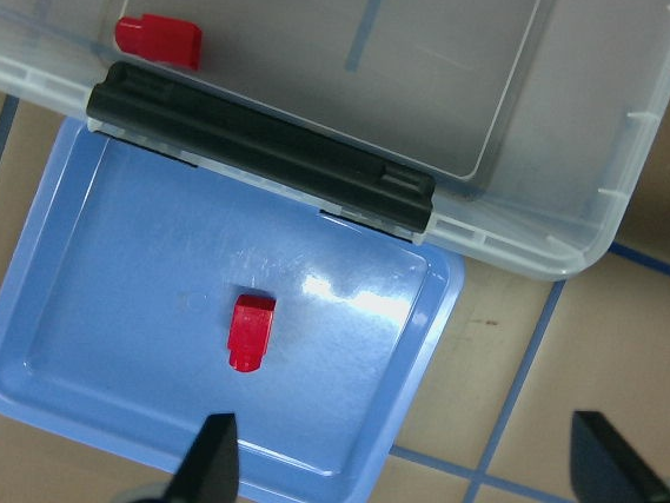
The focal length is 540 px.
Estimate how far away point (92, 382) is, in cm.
45.2
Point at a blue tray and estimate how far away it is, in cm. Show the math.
Pixel: (126, 292)
Edge pixels: (14, 259), (412, 399)
Apparent size = √((412 − 14)² + (399 − 259)²) = 422 px
Physical size ≈ 33.5 cm
Depth = focal length × physical size / apparent size = 540 × 33.5 / 422 = 42.9 cm
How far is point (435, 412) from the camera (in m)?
0.487
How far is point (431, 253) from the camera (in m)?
0.457
